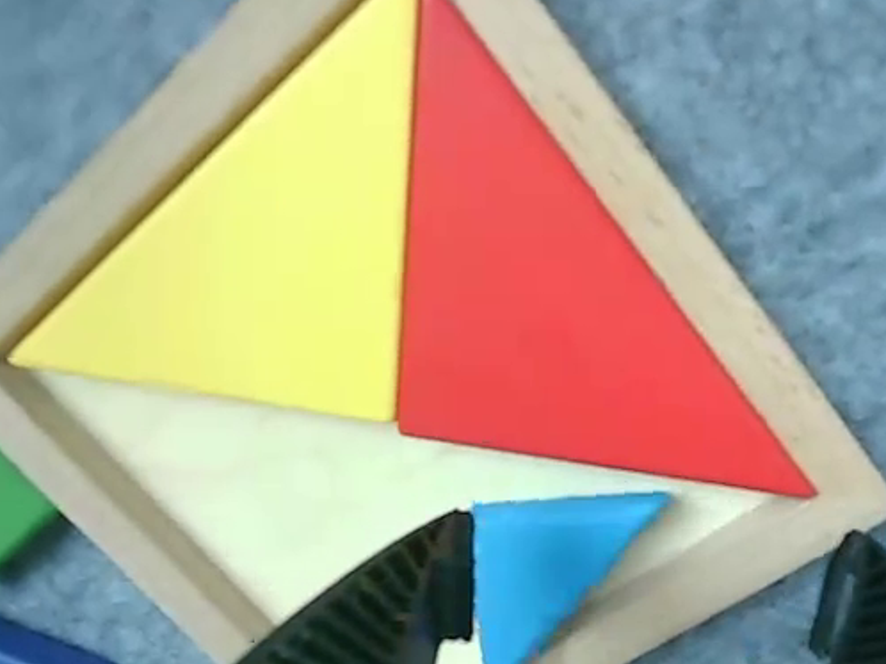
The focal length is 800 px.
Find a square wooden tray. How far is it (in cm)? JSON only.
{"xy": [73, 438], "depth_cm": 15.2}
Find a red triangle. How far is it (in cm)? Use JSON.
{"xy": [548, 346], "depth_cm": 12.6}
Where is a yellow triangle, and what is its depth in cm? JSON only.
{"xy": [251, 289], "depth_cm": 13.3}
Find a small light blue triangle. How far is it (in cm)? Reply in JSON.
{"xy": [543, 550], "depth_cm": 13.8}
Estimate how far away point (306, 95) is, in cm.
12.0
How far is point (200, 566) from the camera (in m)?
0.159
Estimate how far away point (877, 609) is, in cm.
10.0
